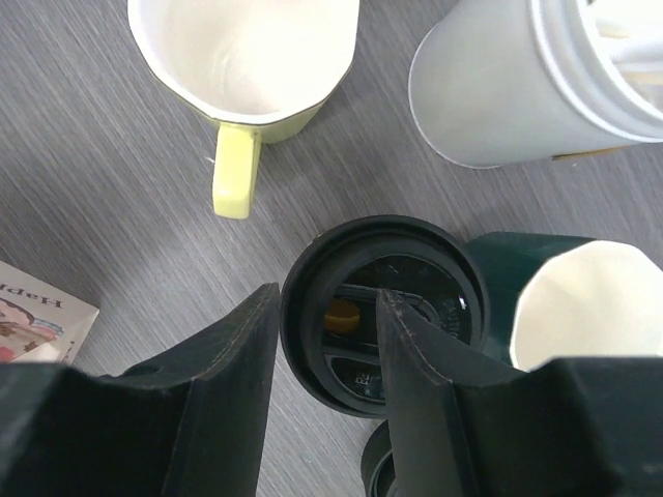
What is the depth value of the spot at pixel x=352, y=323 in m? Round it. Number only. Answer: 0.16
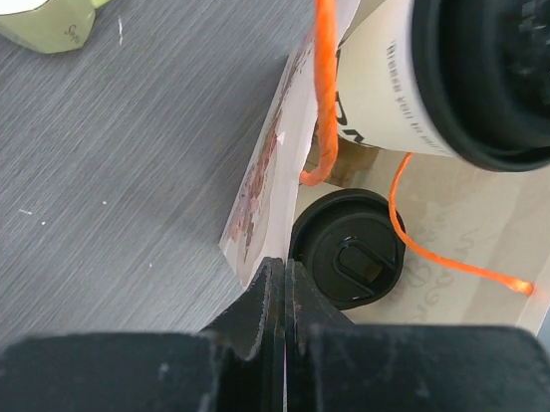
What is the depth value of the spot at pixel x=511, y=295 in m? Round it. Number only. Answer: 0.18
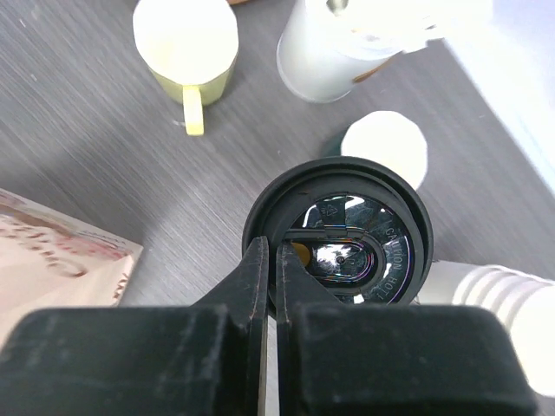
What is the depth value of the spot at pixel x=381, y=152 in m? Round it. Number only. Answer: 0.33
